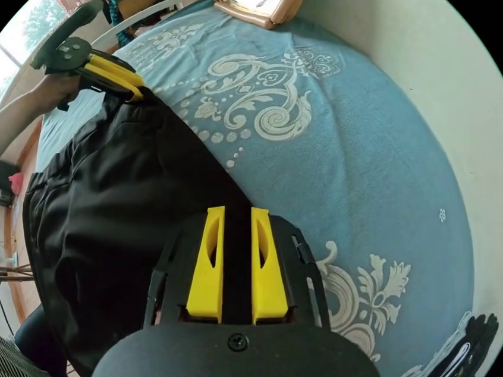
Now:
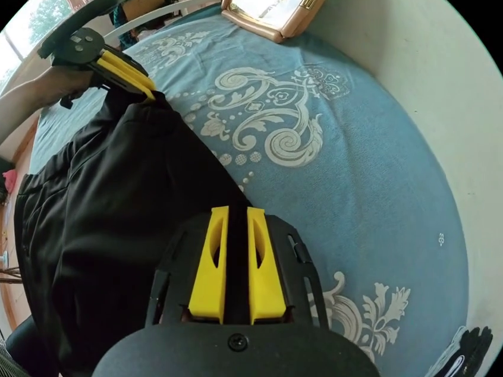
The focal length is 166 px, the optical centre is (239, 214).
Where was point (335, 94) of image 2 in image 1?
[324, 73]
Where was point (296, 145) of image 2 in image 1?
[285, 121]
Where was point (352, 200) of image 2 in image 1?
[342, 171]
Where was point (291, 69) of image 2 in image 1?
[281, 53]
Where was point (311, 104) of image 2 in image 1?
[300, 83]
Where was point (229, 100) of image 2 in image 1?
[221, 85]
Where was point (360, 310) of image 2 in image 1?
[355, 282]
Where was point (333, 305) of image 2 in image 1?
[327, 276]
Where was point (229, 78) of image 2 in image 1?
[221, 65]
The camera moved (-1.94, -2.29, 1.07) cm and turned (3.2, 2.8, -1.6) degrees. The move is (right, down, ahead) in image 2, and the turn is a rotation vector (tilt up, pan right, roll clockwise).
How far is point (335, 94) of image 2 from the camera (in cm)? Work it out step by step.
In image 1: (324, 73)
Lens distortion: too large to triangulate
Depth ≈ 21.2 cm
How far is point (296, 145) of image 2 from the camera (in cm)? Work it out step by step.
In image 1: (285, 121)
Lens distortion: too large to triangulate
Depth ≈ 19.9 cm
